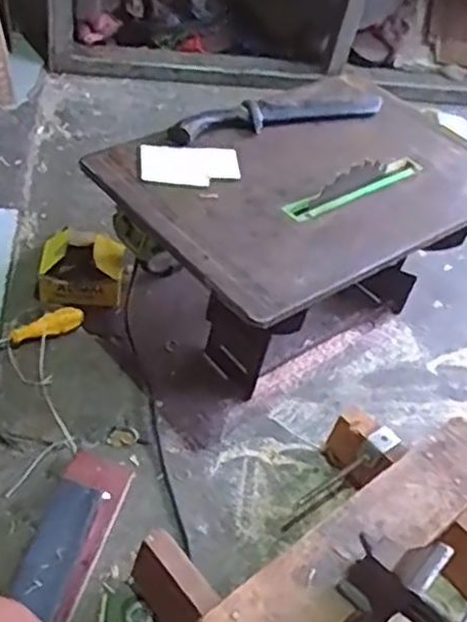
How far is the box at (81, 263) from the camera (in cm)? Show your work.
Opposite edges: (38, 267), (124, 267)
Actual size ≈ 12.6 cm
Apparent size = 124 - 38 = 86 px
Focal length ≈ 720 px
Distance from the camera = focal length * actual size / apparent size = 720 * 12.6 / 86 = 105.5 cm
